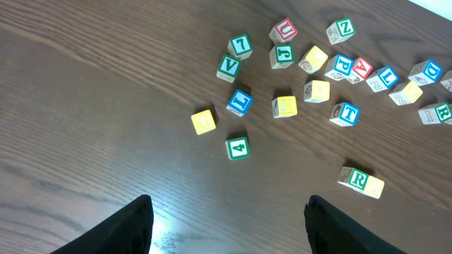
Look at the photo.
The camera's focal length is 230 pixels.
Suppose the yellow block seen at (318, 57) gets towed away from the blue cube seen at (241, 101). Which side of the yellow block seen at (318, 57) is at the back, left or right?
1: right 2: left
2
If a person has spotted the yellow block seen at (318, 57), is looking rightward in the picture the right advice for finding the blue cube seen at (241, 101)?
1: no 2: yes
1
